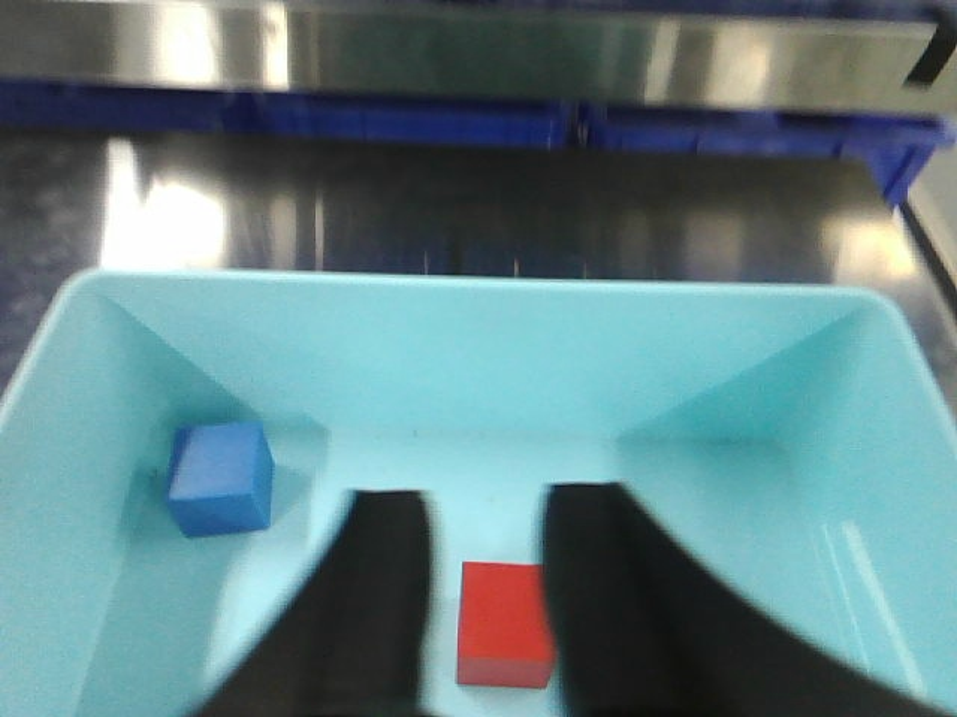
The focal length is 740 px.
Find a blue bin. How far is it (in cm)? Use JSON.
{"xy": [775, 418], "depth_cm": 35.2}
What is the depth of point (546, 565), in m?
0.10
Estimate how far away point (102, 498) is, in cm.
29.8
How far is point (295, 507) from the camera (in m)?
0.33
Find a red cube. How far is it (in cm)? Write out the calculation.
Location: (506, 650)
Opposite edges: (504, 686), (509, 564)
Size in the image = sqrt((509 - 504)^2 + (686 - 564)^2) = 122 px
Real size: about 4.6 cm
Distance = focal length * real size / size in the image = 740 * 4.6 / 122 = 27.9 cm
